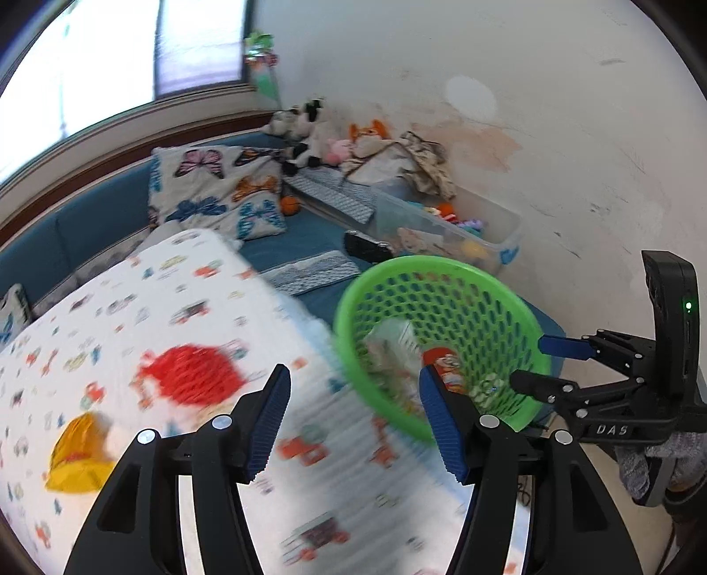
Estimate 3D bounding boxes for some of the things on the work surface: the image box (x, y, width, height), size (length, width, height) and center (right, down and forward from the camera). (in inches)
- red mesh scrubber: [137, 345, 109, 61], [3.8, 1.7, 2.0], [-5.7, 3.2, 7.8] in

